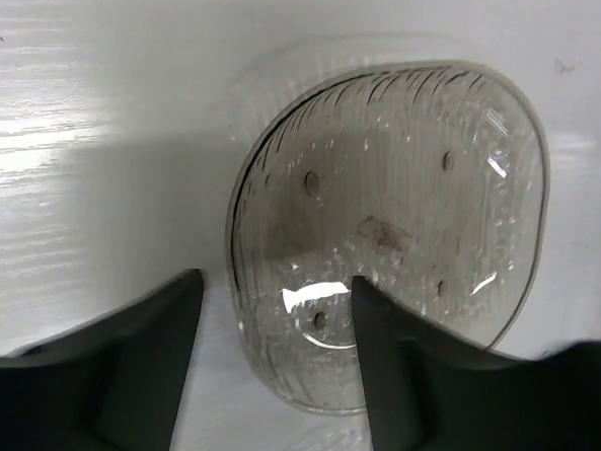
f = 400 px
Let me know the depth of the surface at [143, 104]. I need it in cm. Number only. 12.9
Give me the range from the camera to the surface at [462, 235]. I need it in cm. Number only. 19.3
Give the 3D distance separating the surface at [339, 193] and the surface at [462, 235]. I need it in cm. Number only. 7.1
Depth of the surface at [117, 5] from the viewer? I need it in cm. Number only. 12.0
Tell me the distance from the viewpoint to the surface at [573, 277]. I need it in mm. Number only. 231
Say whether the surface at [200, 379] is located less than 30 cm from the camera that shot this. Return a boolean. true
